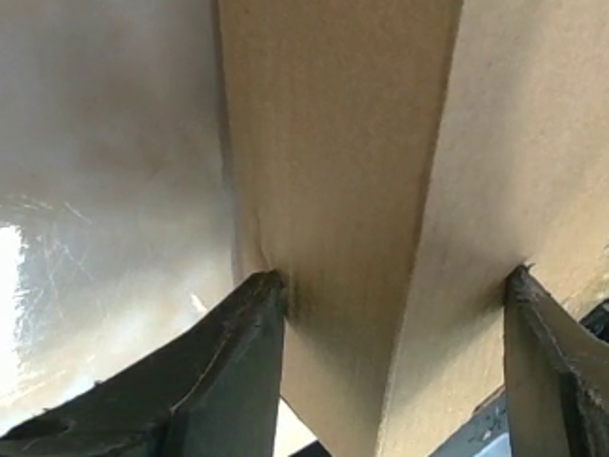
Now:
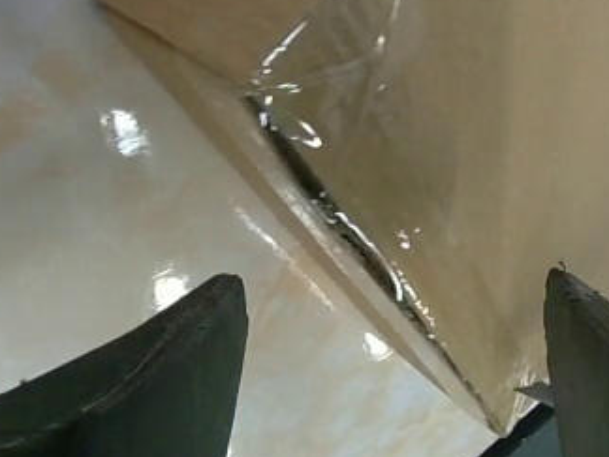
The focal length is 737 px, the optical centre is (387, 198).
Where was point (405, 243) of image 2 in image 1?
moved
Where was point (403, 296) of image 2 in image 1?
moved
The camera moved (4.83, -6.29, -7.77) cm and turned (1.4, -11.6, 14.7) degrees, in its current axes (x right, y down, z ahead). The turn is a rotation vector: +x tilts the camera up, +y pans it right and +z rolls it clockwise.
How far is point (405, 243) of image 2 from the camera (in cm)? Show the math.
Same point in image 1: it moved, so can't triangulate
Depth: about 16.0 cm
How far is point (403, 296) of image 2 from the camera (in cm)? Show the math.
Same point in image 1: it moved, so can't triangulate
Depth: about 16.9 cm
